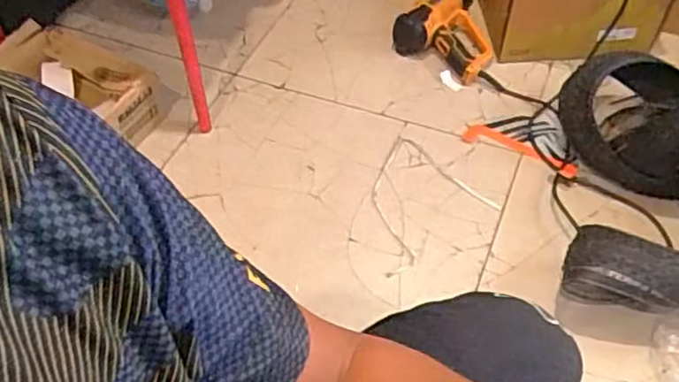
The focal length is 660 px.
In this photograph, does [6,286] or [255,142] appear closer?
[6,286]

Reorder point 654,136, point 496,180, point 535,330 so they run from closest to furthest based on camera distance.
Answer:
1. point 535,330
2. point 654,136
3. point 496,180

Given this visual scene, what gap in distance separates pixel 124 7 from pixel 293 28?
385 millimetres

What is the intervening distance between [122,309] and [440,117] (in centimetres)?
107.5

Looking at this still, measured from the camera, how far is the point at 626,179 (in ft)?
3.747

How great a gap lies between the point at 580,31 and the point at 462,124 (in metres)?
0.333

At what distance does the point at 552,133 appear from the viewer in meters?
1.227

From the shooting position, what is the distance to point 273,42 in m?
1.425

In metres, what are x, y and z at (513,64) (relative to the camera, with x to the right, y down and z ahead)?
(0.354, -0.256, 1.344)

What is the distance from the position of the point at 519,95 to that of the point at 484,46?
137 millimetres

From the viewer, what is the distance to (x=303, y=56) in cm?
140.6

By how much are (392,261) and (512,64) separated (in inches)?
21.00

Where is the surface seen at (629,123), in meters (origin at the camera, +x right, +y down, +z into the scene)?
(0.501, -0.117, 1.144)

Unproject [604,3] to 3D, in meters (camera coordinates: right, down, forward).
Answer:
(0.504, -0.356, 1.257)

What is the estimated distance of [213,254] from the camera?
12.38 inches

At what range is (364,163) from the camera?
3.981ft

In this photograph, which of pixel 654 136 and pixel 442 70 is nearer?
pixel 654 136

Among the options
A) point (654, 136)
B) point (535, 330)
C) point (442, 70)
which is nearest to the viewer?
point (535, 330)

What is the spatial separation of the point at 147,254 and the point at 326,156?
96.3 centimetres

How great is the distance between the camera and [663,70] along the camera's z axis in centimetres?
122.0

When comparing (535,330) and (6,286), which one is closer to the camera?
(6,286)

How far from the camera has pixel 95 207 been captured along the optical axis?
0.246 metres

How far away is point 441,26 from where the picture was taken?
4.500 ft
